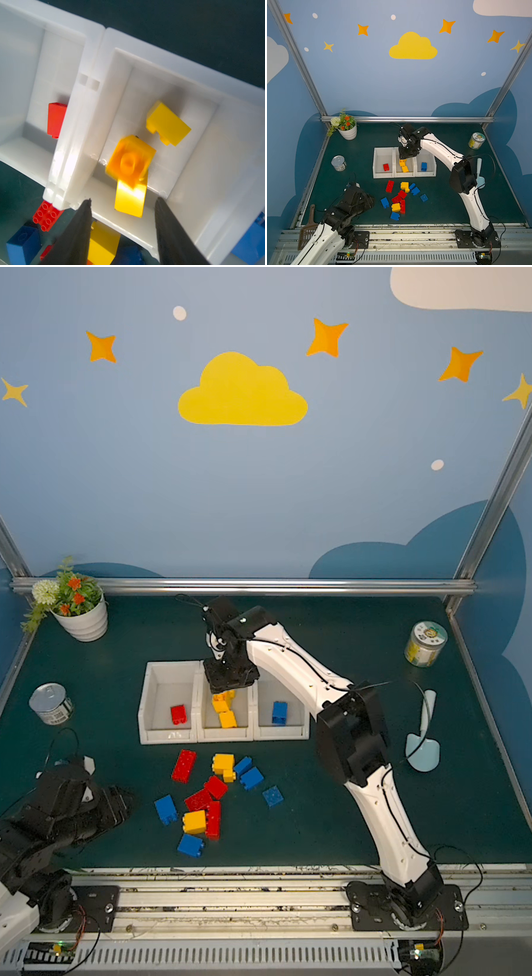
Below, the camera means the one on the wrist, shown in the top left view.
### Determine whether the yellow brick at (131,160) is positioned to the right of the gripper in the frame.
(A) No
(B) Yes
(B) Yes

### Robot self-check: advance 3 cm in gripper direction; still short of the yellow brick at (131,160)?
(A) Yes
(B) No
(A) Yes

